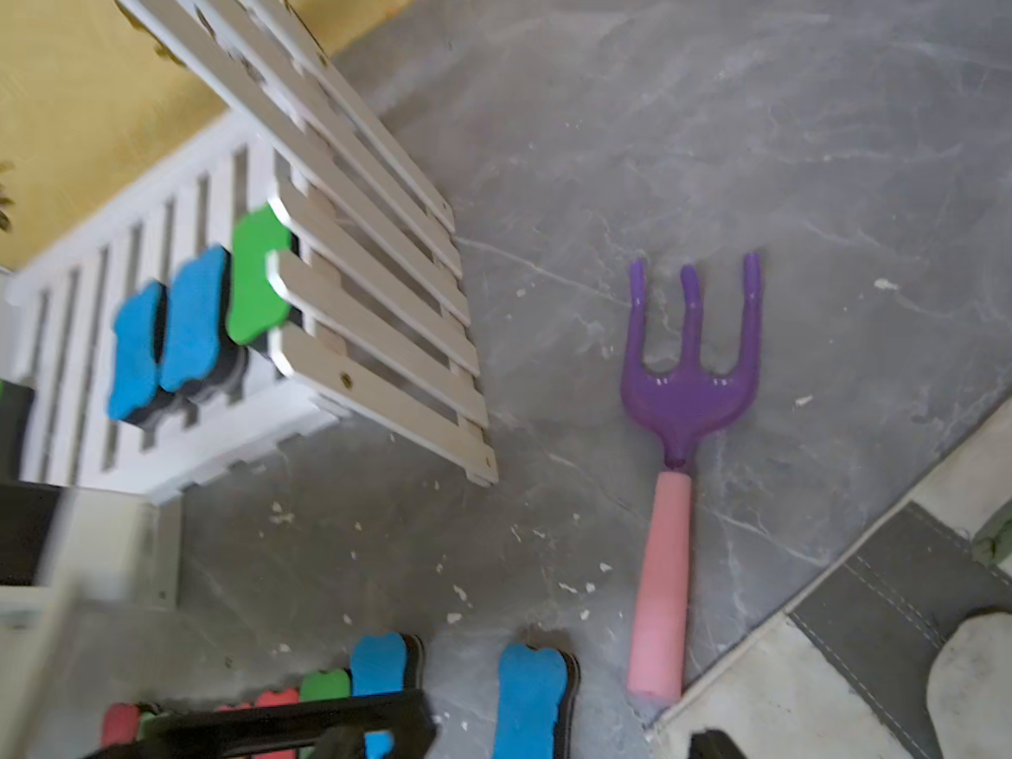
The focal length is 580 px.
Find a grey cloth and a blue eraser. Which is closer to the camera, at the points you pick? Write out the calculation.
Grey cloth: at (892, 603), depth ≈ 25.2 cm
Blue eraser: at (534, 675), depth ≈ 29.6 cm
Comparison: 25.2 < 29.6
Closer to the camera: grey cloth
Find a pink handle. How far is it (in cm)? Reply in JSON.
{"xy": [662, 600], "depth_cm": 28.0}
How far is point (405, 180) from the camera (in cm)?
39.4
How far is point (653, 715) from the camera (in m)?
0.285
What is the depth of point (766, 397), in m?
0.306
